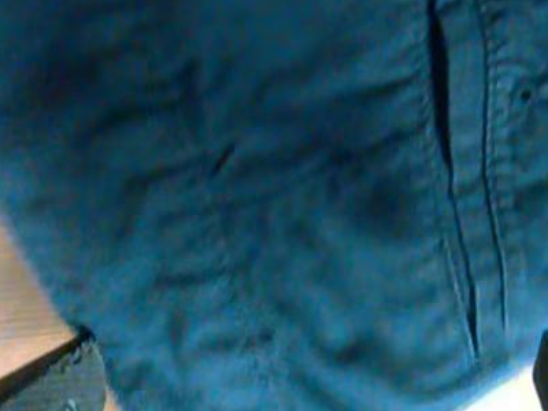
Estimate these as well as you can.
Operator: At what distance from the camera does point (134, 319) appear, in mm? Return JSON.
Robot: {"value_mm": 118}
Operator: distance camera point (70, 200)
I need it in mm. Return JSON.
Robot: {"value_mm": 104}
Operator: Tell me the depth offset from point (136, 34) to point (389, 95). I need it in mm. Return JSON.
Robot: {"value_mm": 26}
